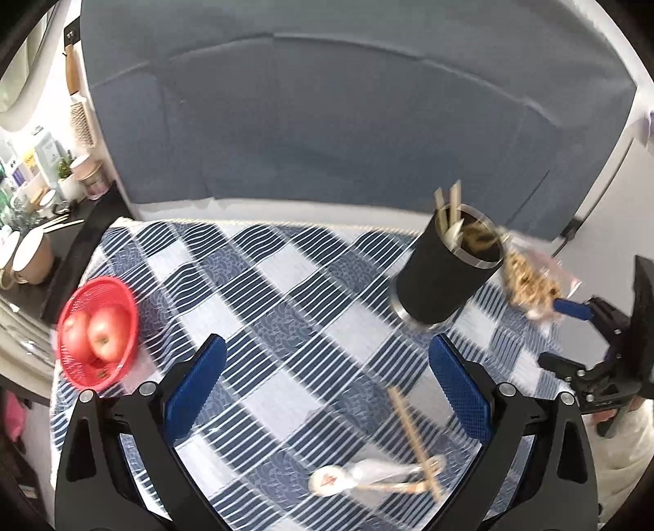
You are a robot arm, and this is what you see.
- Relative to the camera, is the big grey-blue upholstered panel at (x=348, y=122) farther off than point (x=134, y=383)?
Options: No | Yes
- Yes
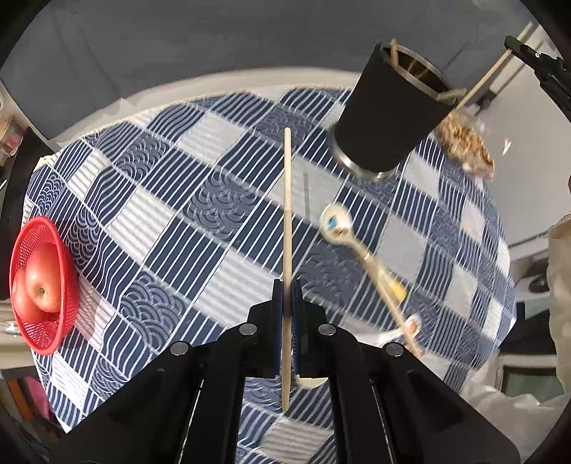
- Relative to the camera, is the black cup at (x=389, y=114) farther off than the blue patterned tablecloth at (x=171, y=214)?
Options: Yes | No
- No
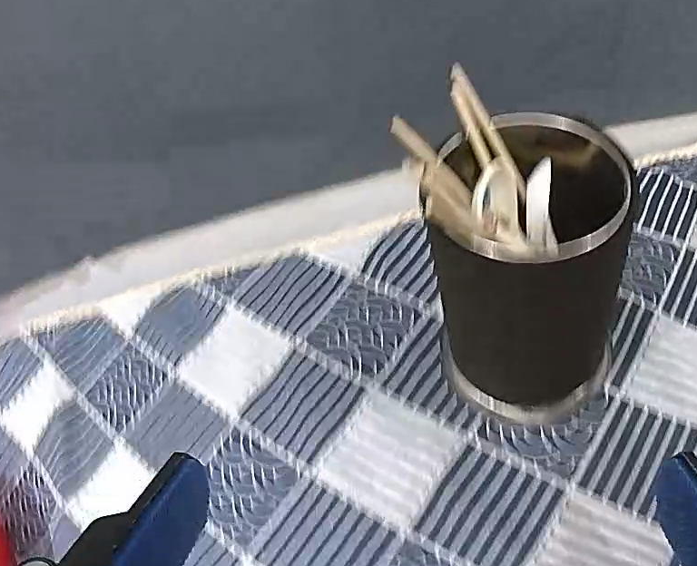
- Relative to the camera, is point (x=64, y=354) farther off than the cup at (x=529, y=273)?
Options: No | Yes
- Yes
